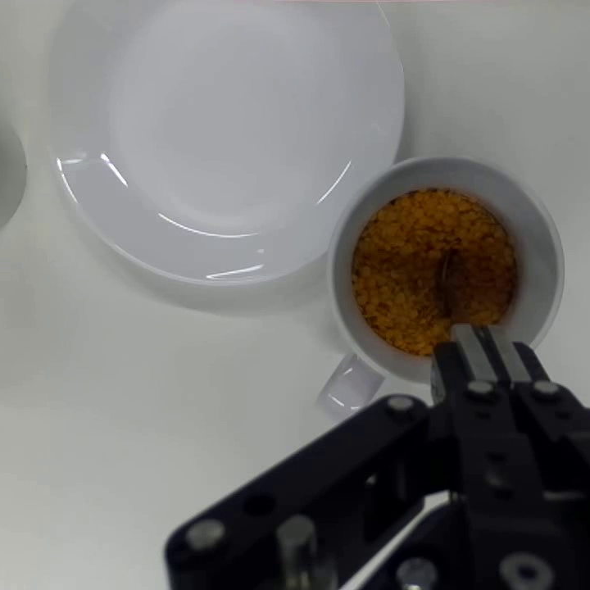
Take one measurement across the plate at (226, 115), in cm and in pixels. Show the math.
Real size ≈ 18.5 cm
Opposite edges: (52, 144), (398, 144)
Apparent size = 398 − 52 = 346 px
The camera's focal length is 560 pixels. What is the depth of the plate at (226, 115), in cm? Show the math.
Distance from the camera = focal length × real size ÷ apparent size = 560 × 18.5 ÷ 346 = 29.9 cm
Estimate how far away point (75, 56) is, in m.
0.298
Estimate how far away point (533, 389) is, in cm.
12.5
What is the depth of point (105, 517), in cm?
31.7
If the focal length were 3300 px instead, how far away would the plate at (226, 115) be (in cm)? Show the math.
Distance from the camera = focal length × real size ÷ apparent size = 3300 × 18.5 ÷ 346 = 176.4 cm
